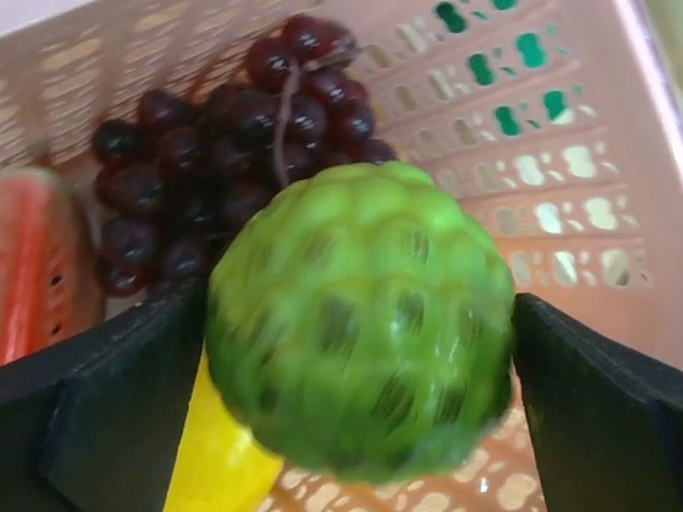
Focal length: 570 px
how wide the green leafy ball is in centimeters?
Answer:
6.8 cm
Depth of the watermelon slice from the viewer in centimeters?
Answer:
16.2 cm
